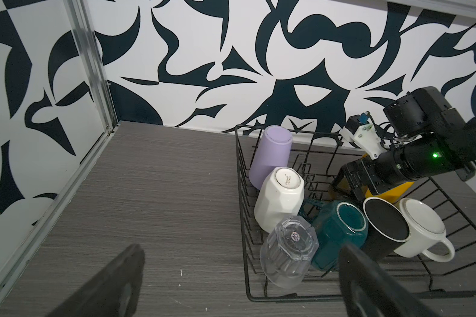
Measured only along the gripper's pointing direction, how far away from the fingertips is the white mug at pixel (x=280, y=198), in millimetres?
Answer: roughly 196 millimeters
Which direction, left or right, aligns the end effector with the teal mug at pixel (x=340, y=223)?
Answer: right
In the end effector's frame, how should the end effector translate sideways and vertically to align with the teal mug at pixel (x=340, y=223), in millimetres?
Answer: right 156 millimeters; down 152 millimeters
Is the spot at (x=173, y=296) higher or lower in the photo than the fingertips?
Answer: lower
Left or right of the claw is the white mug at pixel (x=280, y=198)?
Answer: right
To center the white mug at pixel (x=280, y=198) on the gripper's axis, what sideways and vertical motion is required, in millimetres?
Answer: right 72 millimeters; down 140 millimeters
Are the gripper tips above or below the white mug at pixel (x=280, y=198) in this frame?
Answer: below
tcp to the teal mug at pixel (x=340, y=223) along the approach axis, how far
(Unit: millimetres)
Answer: roughly 157 millimeters
